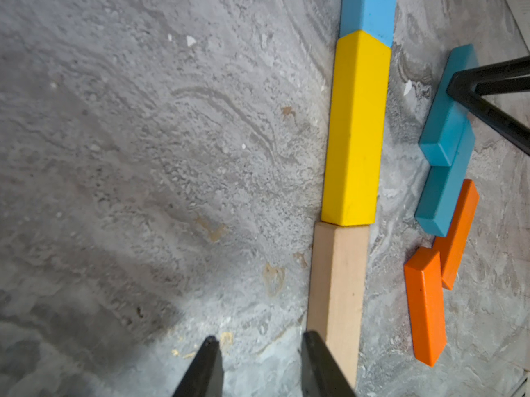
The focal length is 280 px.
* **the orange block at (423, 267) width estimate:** 2.9 centimetres
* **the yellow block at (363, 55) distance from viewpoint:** 13.3 centimetres
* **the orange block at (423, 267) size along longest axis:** 8.9 centimetres
